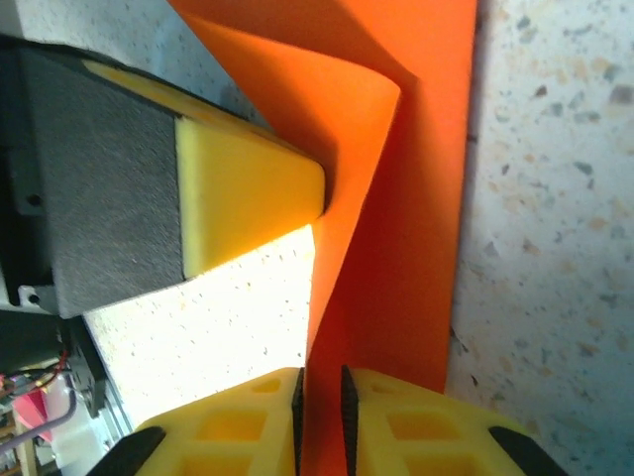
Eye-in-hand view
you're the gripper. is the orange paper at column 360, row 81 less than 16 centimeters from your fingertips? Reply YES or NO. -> YES
